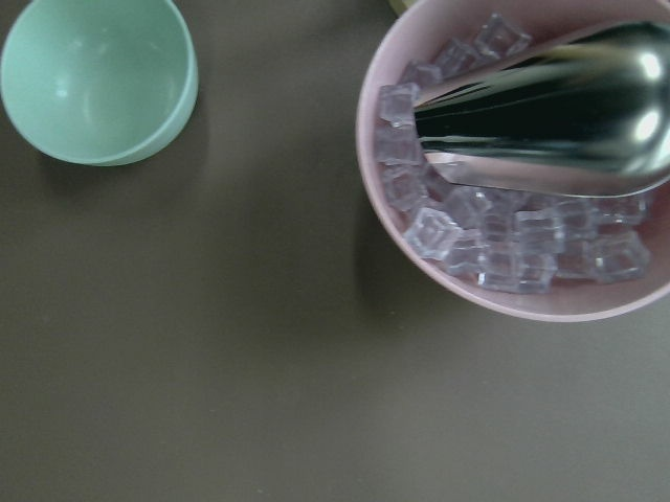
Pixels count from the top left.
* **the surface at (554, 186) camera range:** 26.7 centimeters
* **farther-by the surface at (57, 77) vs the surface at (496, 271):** 6.6 centimeters
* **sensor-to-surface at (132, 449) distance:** 34.8 centimeters
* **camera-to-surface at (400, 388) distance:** 34.0 centimeters
